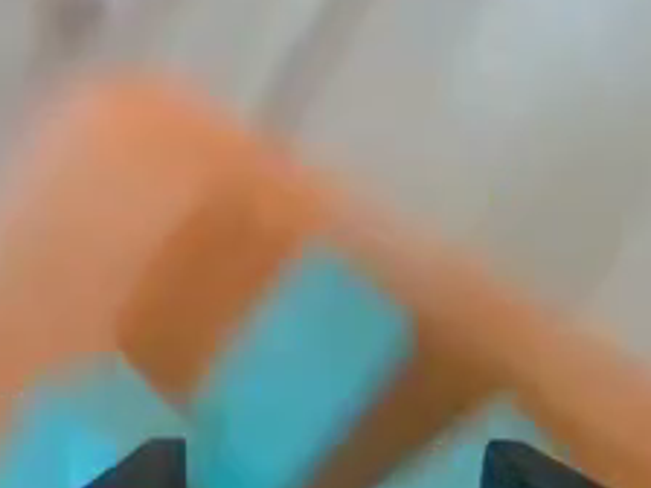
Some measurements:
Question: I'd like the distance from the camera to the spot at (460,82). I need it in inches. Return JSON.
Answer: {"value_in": 8.9}

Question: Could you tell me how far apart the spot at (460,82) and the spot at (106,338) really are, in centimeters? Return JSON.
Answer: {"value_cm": 10.4}

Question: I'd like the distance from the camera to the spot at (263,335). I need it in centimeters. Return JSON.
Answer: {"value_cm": 20.4}

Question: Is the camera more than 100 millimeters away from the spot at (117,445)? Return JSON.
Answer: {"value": true}

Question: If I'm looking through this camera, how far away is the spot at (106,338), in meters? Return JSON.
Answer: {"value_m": 0.225}

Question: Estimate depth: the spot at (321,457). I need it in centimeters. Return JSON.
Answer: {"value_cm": 20.0}

